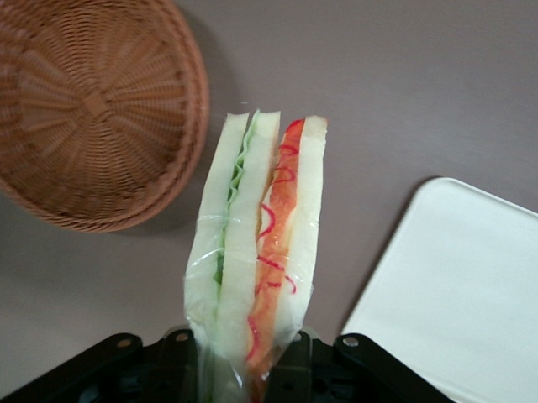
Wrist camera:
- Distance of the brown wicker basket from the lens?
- 38.5 centimetres.
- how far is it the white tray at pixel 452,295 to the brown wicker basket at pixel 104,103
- 48.9 centimetres.
